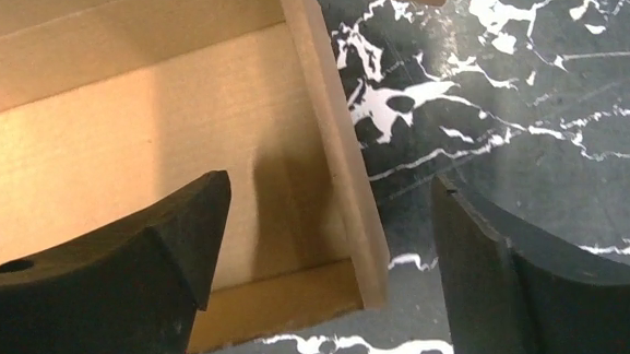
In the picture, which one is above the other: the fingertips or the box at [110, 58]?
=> the box at [110, 58]
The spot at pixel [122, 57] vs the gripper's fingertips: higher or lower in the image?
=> higher
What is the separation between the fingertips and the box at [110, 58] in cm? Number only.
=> 8.4
